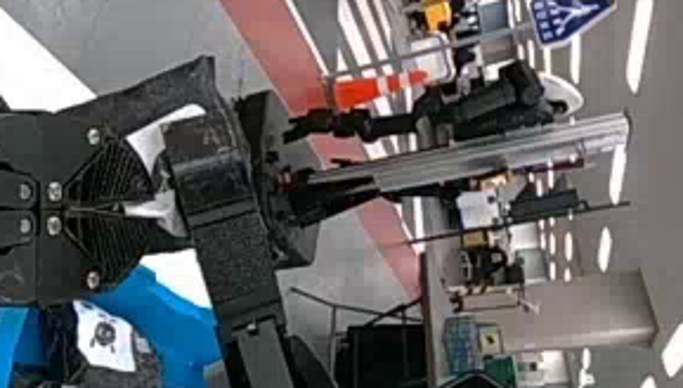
### The orange cone near (x=379, y=88) — depth (metres)?
4.07 m

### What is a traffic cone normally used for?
It is normally used to mark off an area or warn people of a hazard.

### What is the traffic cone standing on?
The traffic cone is standing on the floor.

### Please compute the straight-line distance between the spot at (x=398, y=221) and the spot at (x=662, y=221). I need it in metres.
2.63 m

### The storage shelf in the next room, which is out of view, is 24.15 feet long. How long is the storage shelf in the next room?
The storage shelf in the next room is 24.15 feet long.

### Compare the depth of the spot at (x=376, y=20) and the blue triangular sign near (x=570, y=20); which is closer to the camera?
The blue triangular sign near (x=570, y=20)

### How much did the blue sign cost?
I can't tell the price of the blue sign from the photo.

